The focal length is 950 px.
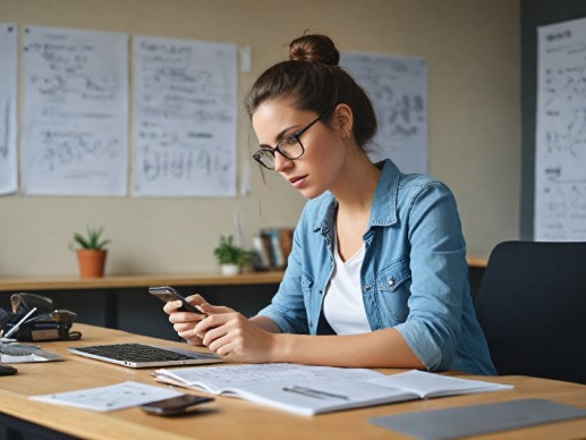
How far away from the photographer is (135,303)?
4398 mm

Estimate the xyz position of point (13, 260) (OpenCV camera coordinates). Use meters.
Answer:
(-1.21, 0.17, 4.15)

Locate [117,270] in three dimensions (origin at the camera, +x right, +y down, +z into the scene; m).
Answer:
(-0.80, 0.23, 4.38)

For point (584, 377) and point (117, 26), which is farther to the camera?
point (117, 26)

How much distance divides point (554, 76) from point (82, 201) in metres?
2.45

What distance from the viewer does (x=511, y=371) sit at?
2193 mm

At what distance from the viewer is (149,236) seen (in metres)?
4.45

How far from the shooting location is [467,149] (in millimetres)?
5303

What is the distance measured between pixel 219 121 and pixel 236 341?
9.78 ft

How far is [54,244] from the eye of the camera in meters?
4.24

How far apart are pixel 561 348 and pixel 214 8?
9.71ft

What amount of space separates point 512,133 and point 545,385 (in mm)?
4029

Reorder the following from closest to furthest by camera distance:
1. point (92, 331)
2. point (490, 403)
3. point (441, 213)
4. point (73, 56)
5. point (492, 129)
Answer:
point (490, 403) < point (441, 213) < point (92, 331) < point (73, 56) < point (492, 129)

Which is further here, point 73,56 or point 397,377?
point 73,56

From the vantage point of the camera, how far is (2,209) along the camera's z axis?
4132 mm

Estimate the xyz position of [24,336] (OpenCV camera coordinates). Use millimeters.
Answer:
(-623, 270, 2218)

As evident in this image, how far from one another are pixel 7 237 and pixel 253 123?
2412mm

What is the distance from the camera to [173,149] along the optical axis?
4487 millimetres

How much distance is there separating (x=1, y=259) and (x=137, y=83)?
1007 millimetres

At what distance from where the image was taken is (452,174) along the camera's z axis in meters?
5.26

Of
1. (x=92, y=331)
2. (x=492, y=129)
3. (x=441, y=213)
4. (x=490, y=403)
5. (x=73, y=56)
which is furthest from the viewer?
(x=492, y=129)

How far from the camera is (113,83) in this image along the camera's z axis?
4.35 metres
